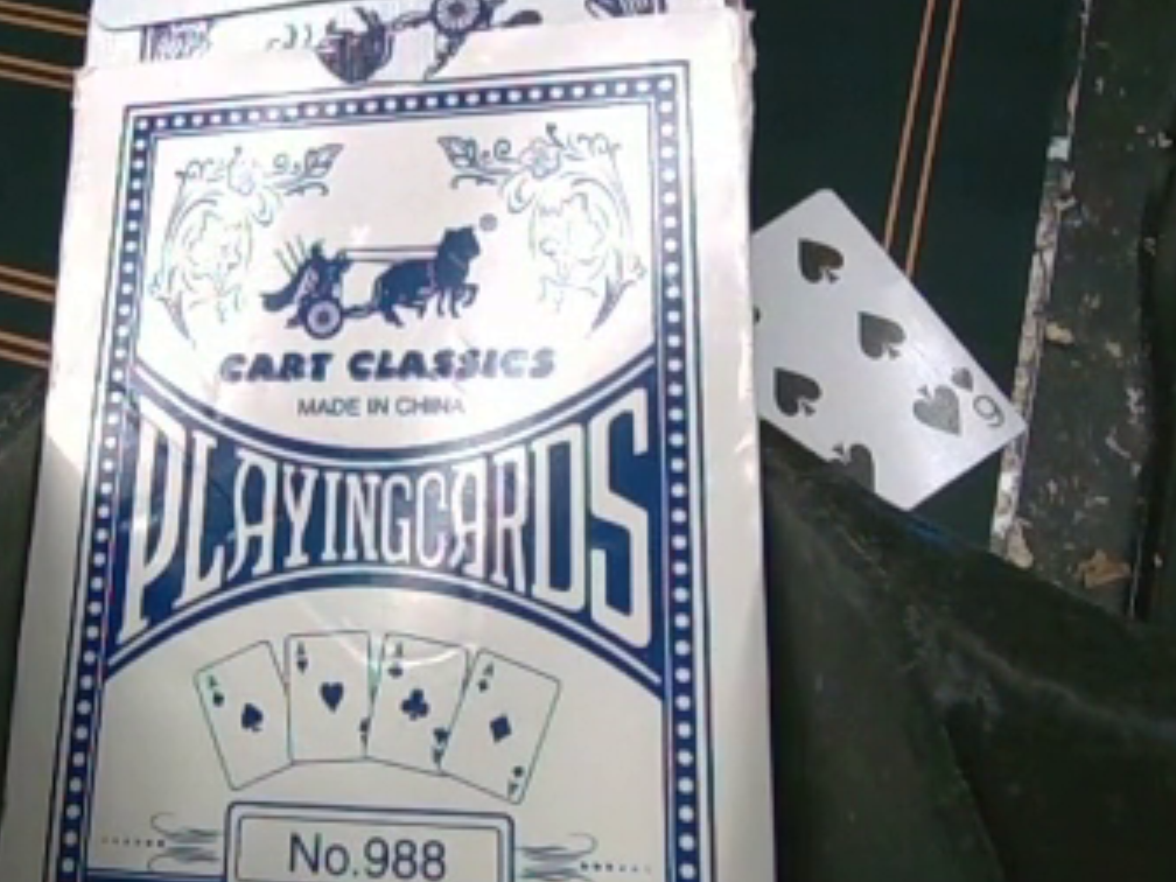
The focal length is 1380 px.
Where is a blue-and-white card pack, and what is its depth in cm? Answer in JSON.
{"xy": [390, 792], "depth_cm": 10.8}
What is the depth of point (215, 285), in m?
0.13
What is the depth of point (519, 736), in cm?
10.8
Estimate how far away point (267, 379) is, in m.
0.12
